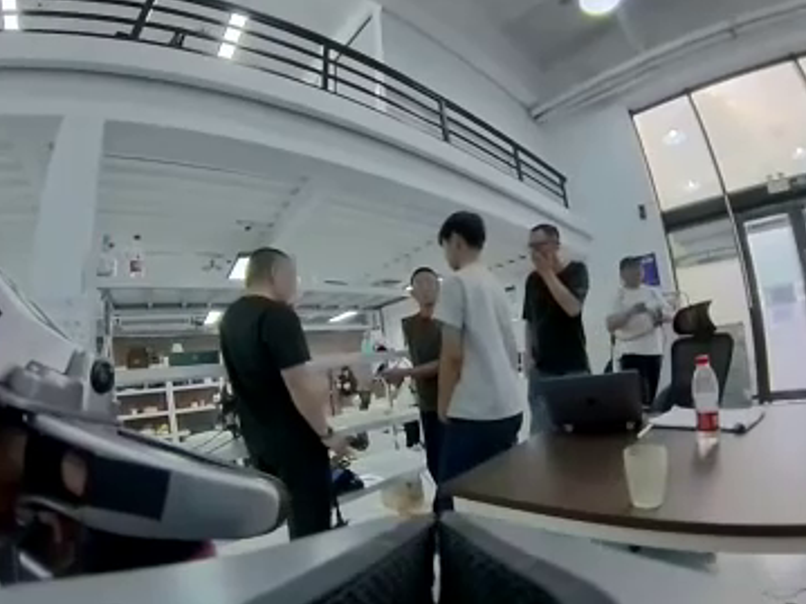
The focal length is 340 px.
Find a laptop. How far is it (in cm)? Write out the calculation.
Location: (584, 405)
Endpoints: (548, 408), (640, 400)
Size in the image = √((640 - 548)² + (408 - 400)²) = 92 px
Physical size ≈ 29.5 cm
Distance from the camera = focal length × physical size / size in the image = 340 × 29.5 / 92 = 109.0 cm
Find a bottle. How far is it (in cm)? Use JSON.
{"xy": [703, 380], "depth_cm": 72.9}
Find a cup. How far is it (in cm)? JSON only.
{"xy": [645, 461], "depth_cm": 52.5}
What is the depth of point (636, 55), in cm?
331.3
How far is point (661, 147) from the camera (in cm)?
380.3
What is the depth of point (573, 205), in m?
4.531
